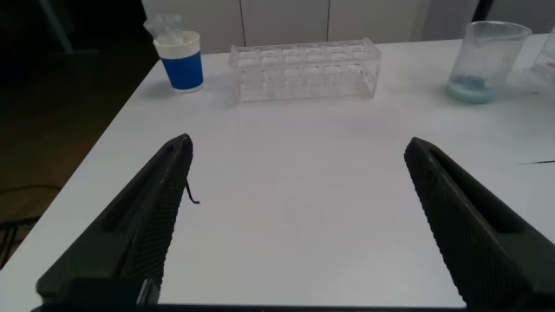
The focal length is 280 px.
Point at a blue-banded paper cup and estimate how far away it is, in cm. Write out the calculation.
Location: (179, 55)
Edges: (176, 34), (180, 92)
Apparent size = sqrt((180 - 176)^2 + (92 - 34)^2) = 58 px
Real size: about 9.8 cm
Depth = focal length * real size / apparent size = 280 * 9.8 / 58 = 47.3 cm
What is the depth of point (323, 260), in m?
0.259
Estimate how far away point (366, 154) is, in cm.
36.4
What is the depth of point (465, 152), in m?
0.357
